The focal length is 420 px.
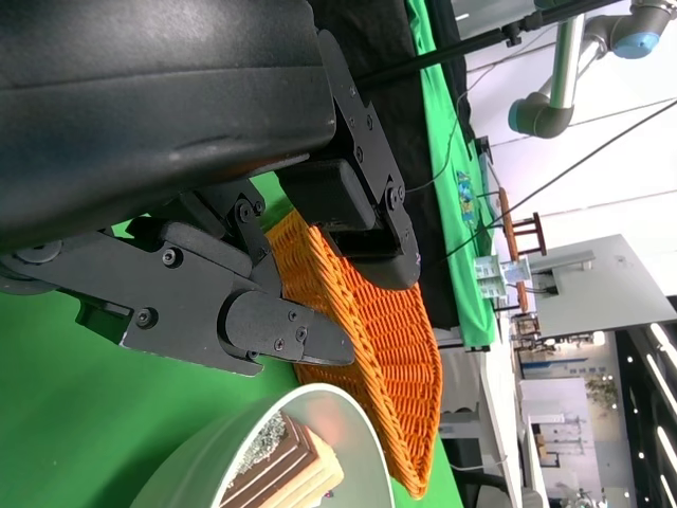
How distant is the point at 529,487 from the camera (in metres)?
1.820

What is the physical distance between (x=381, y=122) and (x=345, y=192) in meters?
0.740

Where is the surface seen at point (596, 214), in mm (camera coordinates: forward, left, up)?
(1822, -1113, 180)

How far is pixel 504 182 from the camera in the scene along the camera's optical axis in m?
1.839

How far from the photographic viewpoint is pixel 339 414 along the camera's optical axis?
0.253 metres

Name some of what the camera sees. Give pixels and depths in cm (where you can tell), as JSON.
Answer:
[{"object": "basket", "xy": [370, 338]}, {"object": "bowl", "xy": [212, 466], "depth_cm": 15.8}]

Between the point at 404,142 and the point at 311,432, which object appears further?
the point at 404,142

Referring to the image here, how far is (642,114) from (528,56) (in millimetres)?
504

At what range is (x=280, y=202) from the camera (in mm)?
380

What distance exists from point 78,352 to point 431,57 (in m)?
0.719

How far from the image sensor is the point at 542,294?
1.342m

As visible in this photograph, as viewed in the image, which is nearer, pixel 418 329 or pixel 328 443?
pixel 328 443

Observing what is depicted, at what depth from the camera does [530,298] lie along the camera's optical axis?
56.18 inches

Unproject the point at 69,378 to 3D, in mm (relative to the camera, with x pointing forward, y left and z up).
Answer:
(195, 132, -59)

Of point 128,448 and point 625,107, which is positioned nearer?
point 128,448

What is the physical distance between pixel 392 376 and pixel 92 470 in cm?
33.9

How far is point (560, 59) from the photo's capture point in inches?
45.78

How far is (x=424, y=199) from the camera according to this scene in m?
0.877
